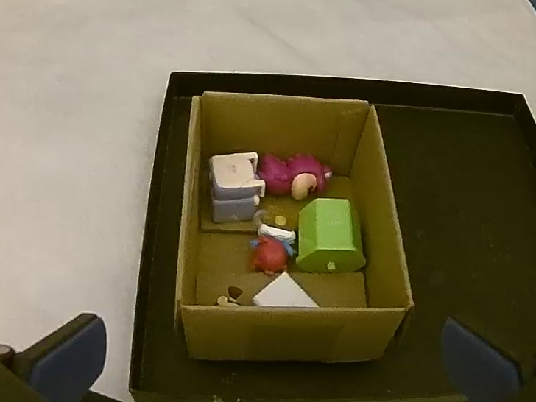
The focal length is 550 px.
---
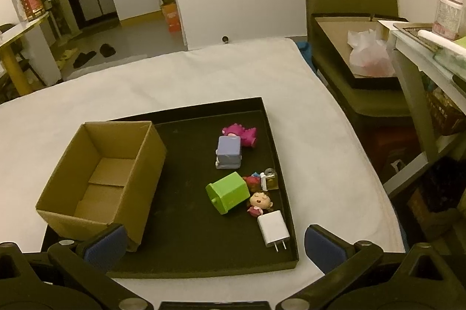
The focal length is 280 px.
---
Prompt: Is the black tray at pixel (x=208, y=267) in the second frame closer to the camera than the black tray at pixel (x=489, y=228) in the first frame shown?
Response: Yes

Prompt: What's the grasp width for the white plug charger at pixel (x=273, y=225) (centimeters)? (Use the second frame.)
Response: 3.6 centimetres

